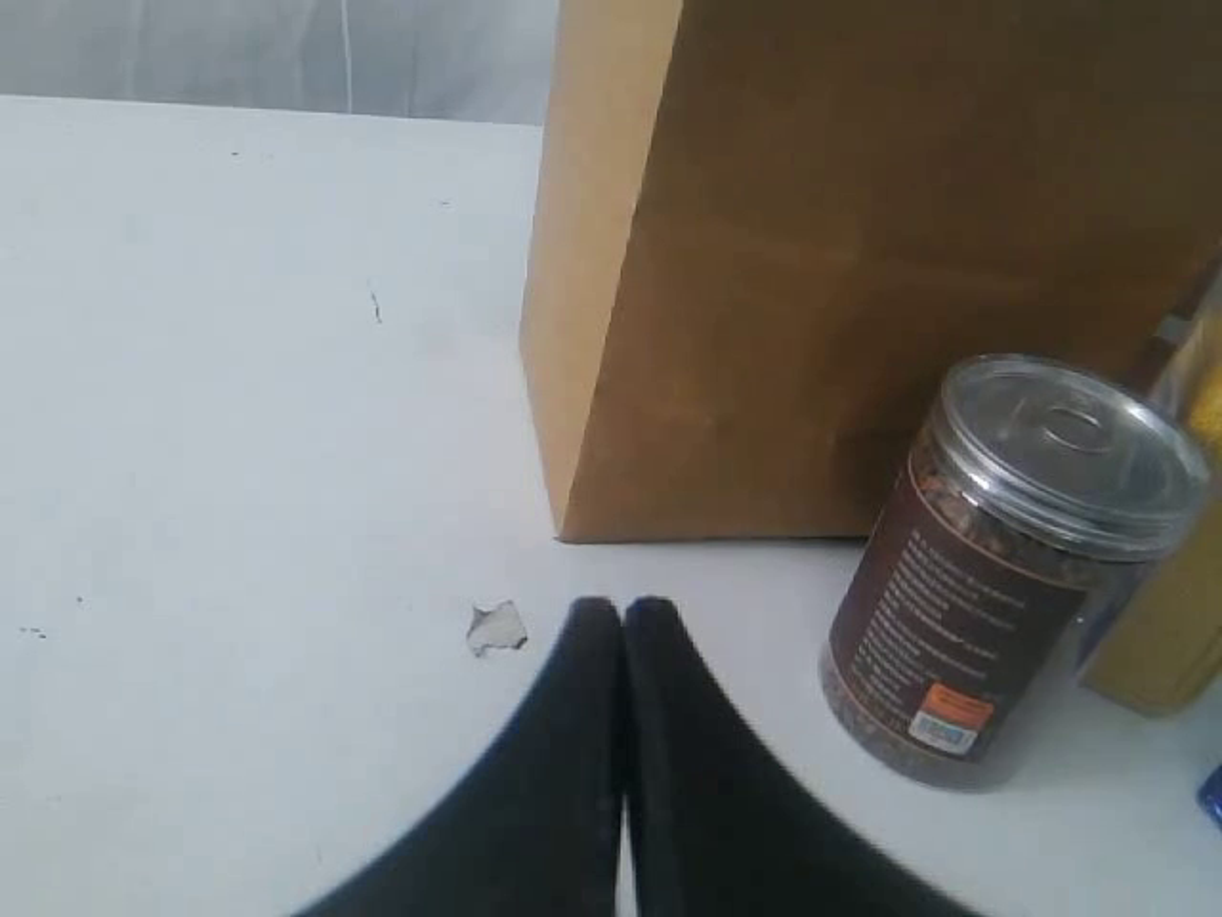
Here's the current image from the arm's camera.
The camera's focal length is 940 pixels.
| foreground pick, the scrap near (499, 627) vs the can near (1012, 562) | can |
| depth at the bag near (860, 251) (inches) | 11 |
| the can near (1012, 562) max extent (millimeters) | 137 |
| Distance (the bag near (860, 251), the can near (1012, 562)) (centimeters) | 10 |
